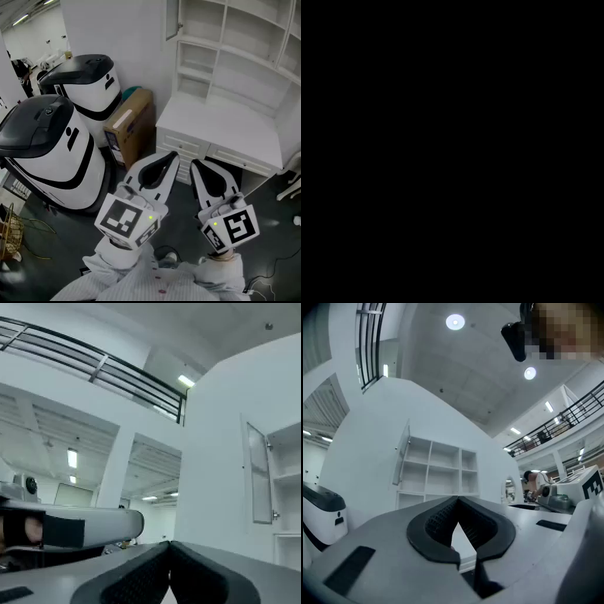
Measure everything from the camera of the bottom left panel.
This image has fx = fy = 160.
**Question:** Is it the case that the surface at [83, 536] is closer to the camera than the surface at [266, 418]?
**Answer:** Yes.

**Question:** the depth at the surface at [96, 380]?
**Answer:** About 2.37 m.

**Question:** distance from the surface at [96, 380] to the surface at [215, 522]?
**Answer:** About 2.57 m.

